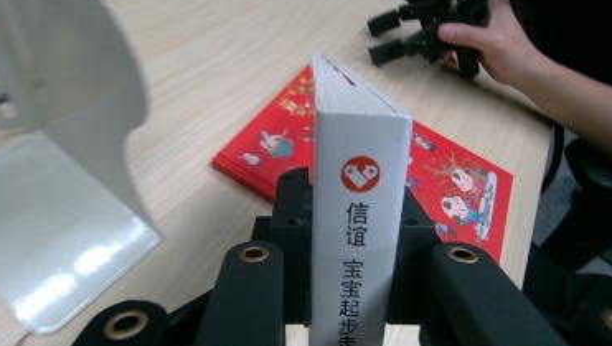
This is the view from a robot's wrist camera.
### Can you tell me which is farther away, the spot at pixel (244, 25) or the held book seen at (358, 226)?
the spot at pixel (244, 25)

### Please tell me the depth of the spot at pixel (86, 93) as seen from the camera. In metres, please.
about 0.182 m

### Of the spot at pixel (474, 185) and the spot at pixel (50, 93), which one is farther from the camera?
the spot at pixel (474, 185)

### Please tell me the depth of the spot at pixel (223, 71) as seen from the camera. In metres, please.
about 0.369 m

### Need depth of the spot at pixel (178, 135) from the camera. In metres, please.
about 0.306 m

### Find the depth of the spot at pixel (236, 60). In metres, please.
about 0.385 m

